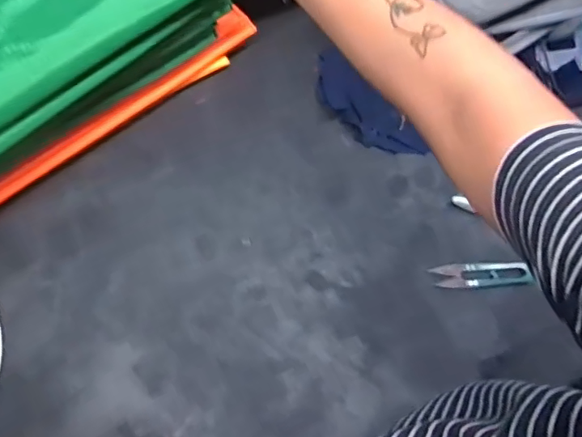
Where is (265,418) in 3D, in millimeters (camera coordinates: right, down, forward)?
(-24, 186, 482)

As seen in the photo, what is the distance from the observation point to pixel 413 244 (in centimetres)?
53.1

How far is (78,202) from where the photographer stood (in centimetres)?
54.1

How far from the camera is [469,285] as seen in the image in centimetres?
51.5

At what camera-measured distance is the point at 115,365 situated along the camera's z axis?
48.6 cm

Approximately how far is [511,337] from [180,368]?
12.51 inches

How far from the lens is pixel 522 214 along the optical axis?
0.278 m

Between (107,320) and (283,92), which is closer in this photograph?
(107,320)

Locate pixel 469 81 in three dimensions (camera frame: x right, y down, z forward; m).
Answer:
(0.112, -0.086, 0.321)

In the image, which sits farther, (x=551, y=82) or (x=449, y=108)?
(x=551, y=82)

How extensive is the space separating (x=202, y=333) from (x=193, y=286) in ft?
0.153

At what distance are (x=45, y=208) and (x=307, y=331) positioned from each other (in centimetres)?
30.2

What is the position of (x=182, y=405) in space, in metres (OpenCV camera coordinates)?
(-0.101, 0.174, 0.481)

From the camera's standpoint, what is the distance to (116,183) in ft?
1.793

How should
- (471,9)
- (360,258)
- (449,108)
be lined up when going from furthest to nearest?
(360,258), (471,9), (449,108)

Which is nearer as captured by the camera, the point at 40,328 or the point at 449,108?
the point at 449,108

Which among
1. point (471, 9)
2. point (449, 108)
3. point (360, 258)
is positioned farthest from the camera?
point (360, 258)

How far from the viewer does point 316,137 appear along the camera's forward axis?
0.559 metres

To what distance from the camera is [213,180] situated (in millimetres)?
550

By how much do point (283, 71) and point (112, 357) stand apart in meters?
0.352

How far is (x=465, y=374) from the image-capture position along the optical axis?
1.629 feet

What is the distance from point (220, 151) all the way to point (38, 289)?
232 millimetres

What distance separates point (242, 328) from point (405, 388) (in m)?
0.165
